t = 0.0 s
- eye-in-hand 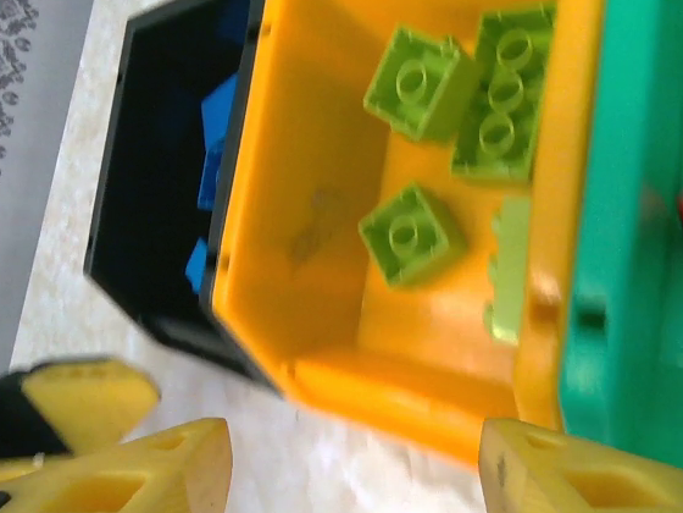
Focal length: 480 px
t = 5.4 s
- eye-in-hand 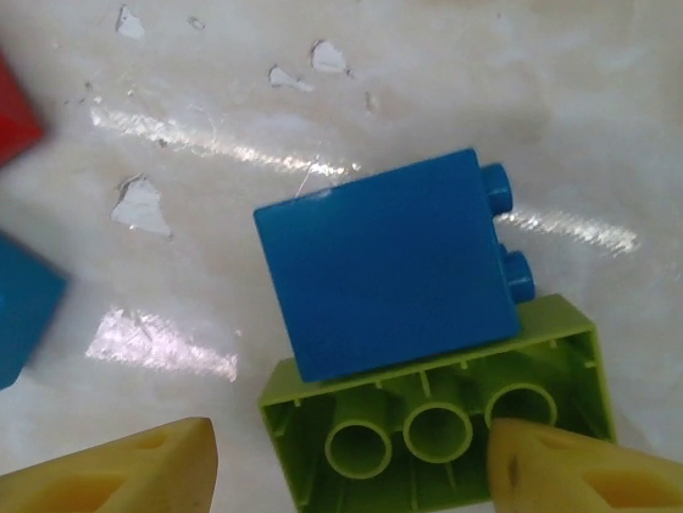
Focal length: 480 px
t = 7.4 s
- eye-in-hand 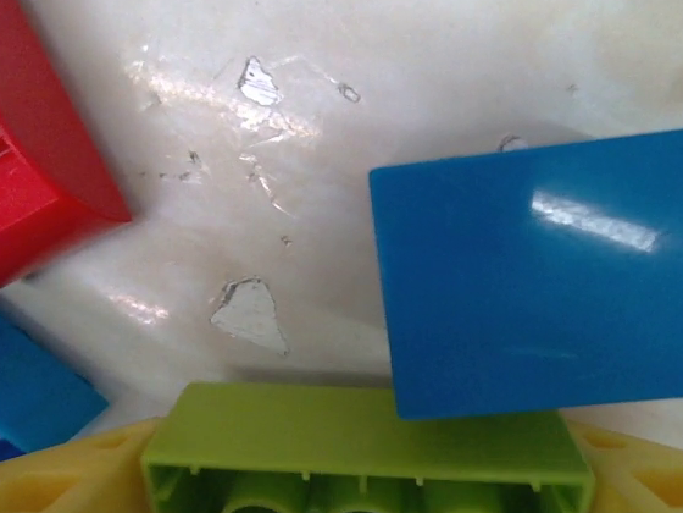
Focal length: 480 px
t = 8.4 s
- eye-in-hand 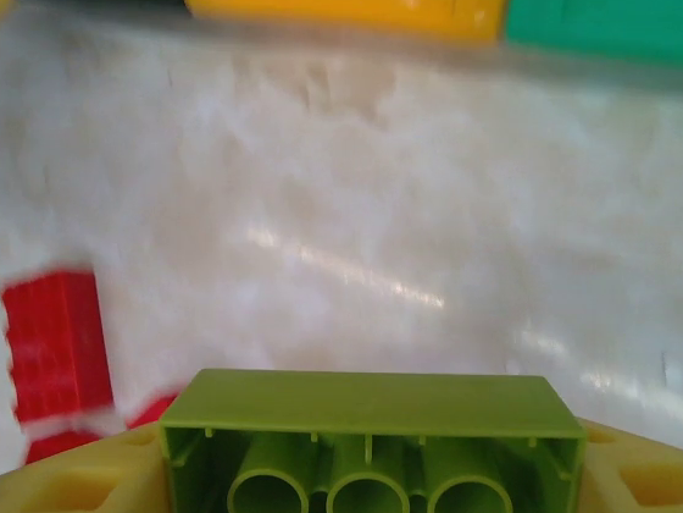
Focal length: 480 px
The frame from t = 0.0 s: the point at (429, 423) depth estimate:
159 millimeters
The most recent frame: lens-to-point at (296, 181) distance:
202 millimeters
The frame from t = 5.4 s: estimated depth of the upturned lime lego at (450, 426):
92 millimeters
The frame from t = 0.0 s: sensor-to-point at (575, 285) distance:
99 millimeters
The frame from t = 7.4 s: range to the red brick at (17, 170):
72 millimeters
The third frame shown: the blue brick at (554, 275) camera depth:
58 millimeters
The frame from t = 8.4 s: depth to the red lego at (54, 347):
203 millimeters
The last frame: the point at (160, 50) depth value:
228 millimeters
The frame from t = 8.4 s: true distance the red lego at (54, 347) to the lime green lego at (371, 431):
183 millimeters
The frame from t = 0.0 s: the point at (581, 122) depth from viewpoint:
105 millimeters
